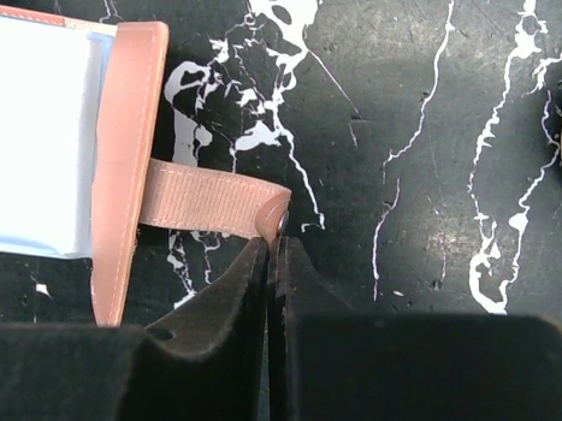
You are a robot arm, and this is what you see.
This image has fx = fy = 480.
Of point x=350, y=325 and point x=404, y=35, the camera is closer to point x=350, y=325.
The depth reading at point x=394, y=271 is 202mm.
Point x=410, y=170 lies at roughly 191mm from the camera.
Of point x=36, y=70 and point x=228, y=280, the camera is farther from point x=36, y=70.
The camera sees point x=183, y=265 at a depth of 218mm.
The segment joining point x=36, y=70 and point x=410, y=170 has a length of 153mm.
